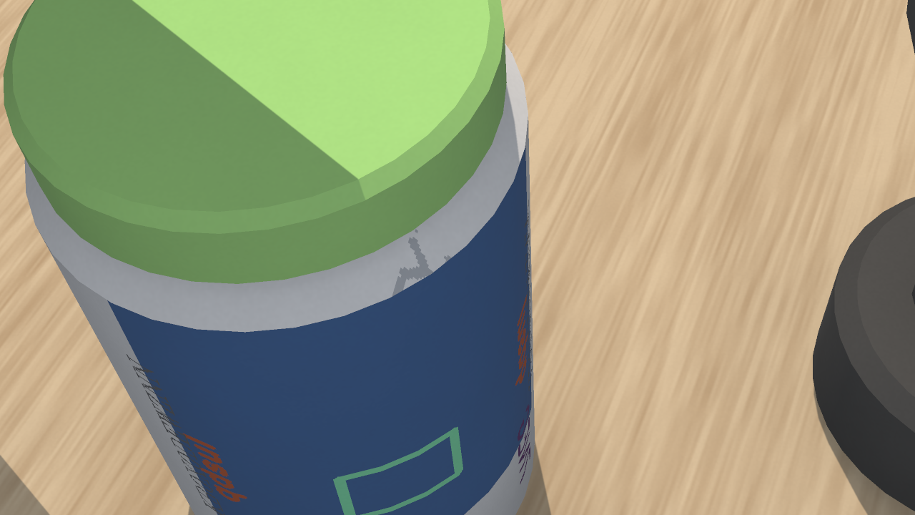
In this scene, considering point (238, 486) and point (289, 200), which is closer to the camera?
point (289, 200)

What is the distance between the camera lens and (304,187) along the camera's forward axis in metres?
0.15

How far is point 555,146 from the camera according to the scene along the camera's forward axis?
33.3cm

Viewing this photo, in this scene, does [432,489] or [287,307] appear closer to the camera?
[287,307]

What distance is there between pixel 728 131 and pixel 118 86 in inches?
8.08

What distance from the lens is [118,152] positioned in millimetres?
161

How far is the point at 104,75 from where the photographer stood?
0.556ft

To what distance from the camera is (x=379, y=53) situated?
16.9 cm

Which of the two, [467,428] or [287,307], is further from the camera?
[467,428]

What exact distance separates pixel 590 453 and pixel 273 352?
0.12m

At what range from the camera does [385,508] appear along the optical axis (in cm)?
21.6

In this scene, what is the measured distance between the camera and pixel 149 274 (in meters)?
0.17

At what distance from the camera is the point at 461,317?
18.5 centimetres

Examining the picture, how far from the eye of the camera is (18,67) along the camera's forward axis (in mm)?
172

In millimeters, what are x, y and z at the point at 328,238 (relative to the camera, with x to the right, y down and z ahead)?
(-17, -2, 158)

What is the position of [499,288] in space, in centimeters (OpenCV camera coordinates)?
(0.7, 0.5, 19.1)

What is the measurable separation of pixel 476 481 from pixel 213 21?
0.10 meters

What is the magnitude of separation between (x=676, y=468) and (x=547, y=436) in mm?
30

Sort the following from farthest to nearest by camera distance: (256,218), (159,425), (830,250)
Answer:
(830,250) > (159,425) > (256,218)

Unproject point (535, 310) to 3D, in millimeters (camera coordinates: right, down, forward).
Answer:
(19, 13, 301)

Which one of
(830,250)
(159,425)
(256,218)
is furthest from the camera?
(830,250)

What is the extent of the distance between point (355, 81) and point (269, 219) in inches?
0.98

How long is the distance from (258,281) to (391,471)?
0.06m
